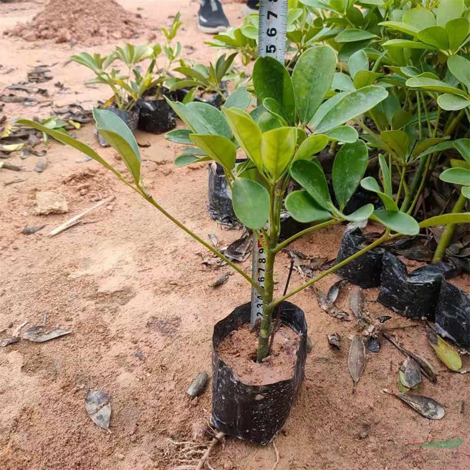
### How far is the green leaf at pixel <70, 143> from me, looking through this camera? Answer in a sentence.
The distance from the camera to the green leaf at pixel <70, 143> is 51.3 cm.

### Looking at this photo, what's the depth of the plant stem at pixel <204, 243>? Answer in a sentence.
The range from the camera to the plant stem at pixel <204, 243> is 57.3 cm.

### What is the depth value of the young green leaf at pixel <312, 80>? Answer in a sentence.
As far as I can tell, the young green leaf at pixel <312, 80> is 56.0 cm from the camera.

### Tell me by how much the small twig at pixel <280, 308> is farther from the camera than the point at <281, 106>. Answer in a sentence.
The depth gap between the point at <281, 106> and the farther small twig at pixel <280, 308> is 12.5 cm.

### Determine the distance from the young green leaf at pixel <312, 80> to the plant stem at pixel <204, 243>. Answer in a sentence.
The estimated distance from the plant stem at pixel <204, 243> to the young green leaf at pixel <312, 80> is 15.5 cm.

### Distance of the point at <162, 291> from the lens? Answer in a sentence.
The point at <162, 291> lies at roughly 89.3 cm from the camera.

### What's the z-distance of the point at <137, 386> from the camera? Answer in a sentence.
Seen from the camera, the point at <137, 386> lies at a depth of 75.2 cm.

